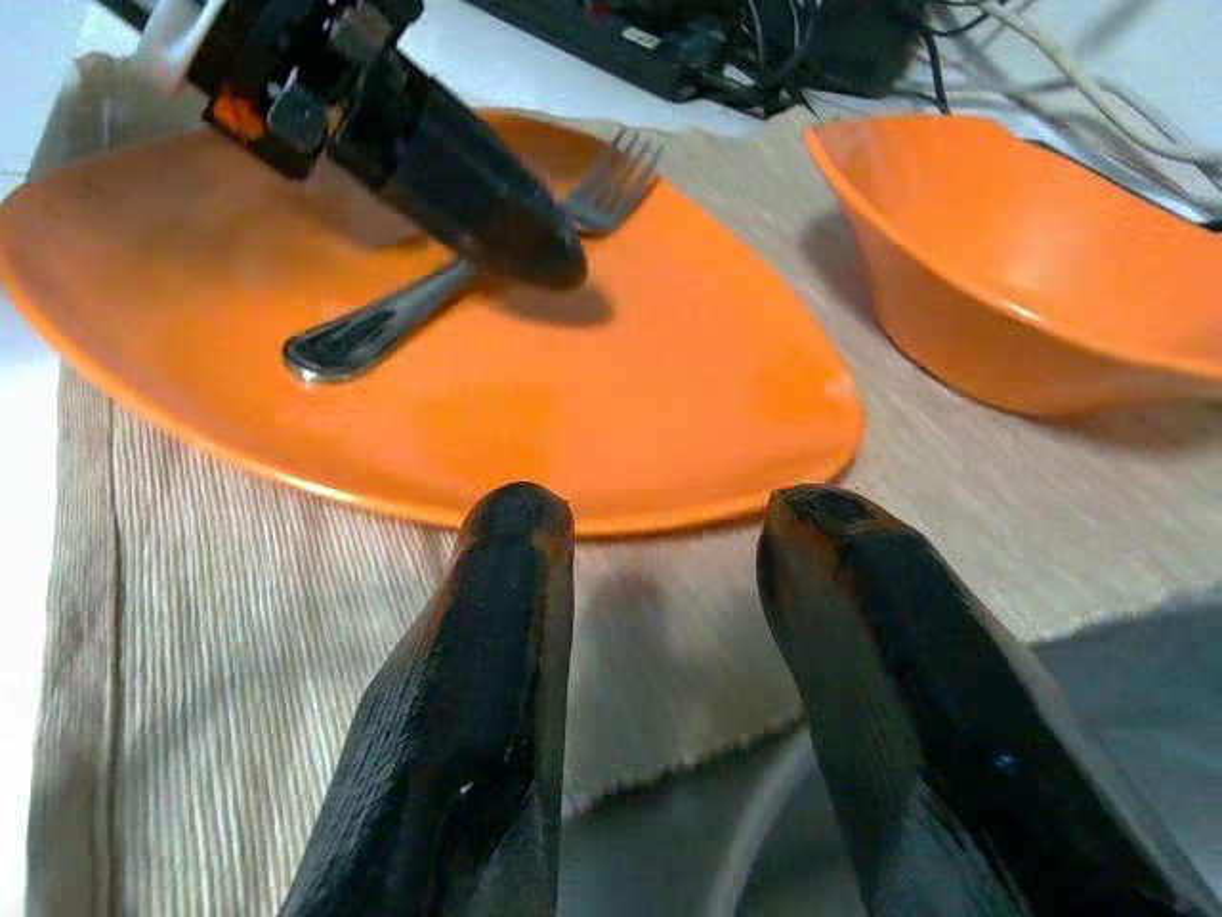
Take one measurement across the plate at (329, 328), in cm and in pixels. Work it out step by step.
True span ≈ 21.0 cm
Endpoints: (12, 294), (851, 385)
Apparent span = √((851 − 12)² + (385 − 294)²) = 844 px
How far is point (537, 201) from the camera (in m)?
0.209
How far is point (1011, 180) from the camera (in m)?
0.330
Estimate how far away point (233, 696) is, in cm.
12.0
